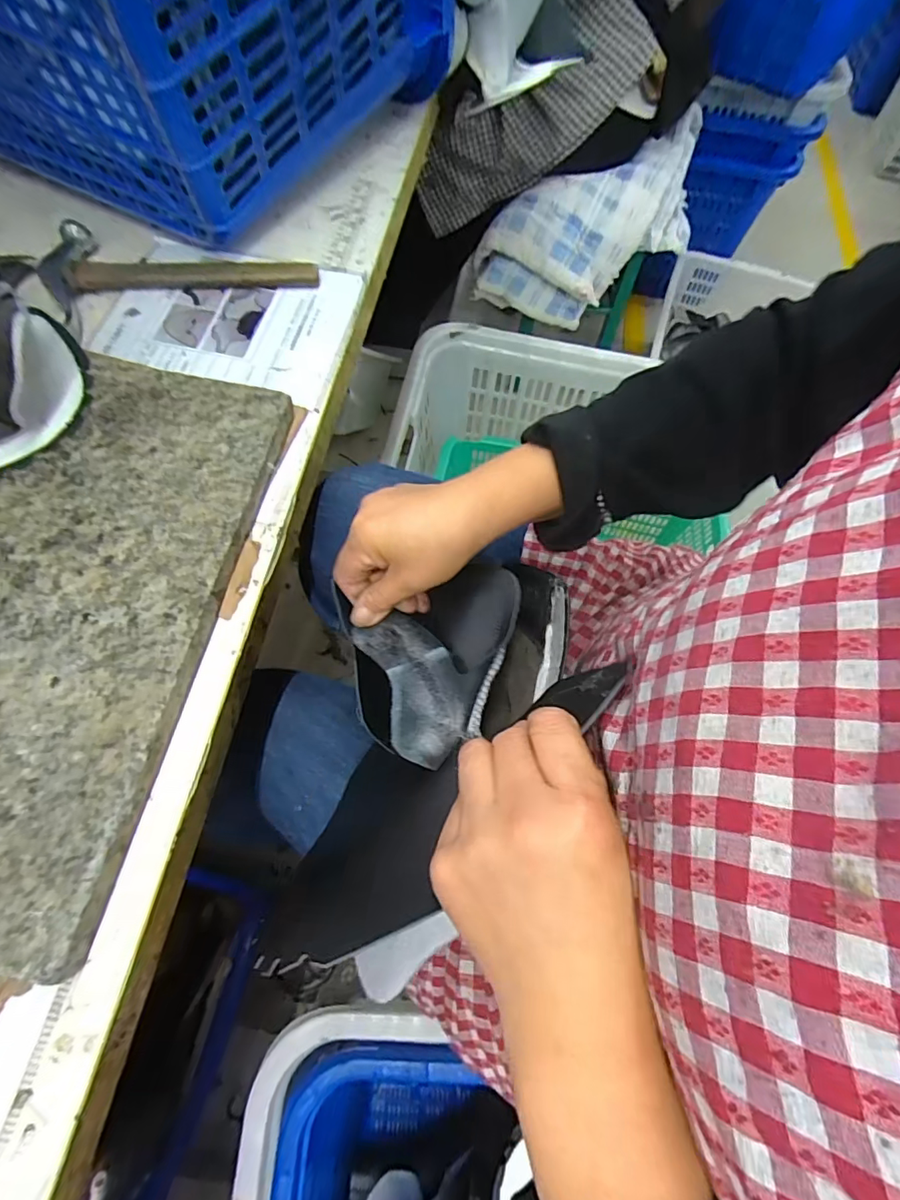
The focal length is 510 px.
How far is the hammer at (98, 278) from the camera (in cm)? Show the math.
Edges: (60, 240), (317, 287)
True size across the line of sight ≈ 24.9 cm
Apparent size = √((317 - 60)² + (287 - 240)²) = 261 px
Depth = focal length · true size / apparent size = 510 · 24.9 / 261 = 48.7 cm
